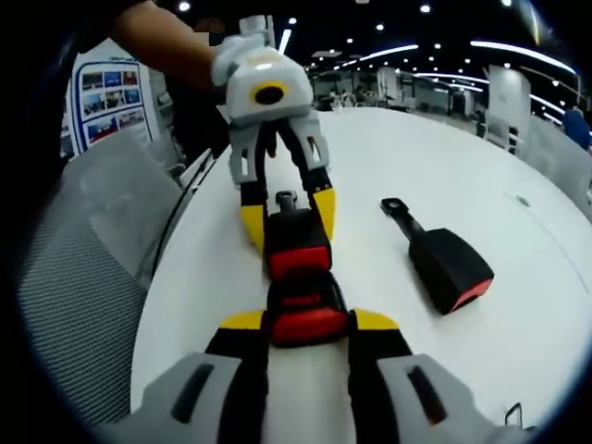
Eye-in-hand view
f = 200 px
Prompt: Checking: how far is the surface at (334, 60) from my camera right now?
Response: About 4538 mm from the camera.

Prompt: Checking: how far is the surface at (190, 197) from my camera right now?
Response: About 324 mm from the camera.

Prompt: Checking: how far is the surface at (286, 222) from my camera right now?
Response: About 174 mm from the camera.

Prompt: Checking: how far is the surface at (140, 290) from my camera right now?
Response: About 169 mm from the camera.

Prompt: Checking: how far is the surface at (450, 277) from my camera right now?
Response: About 102 mm from the camera.

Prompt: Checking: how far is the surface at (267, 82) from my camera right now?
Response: About 118 mm from the camera.

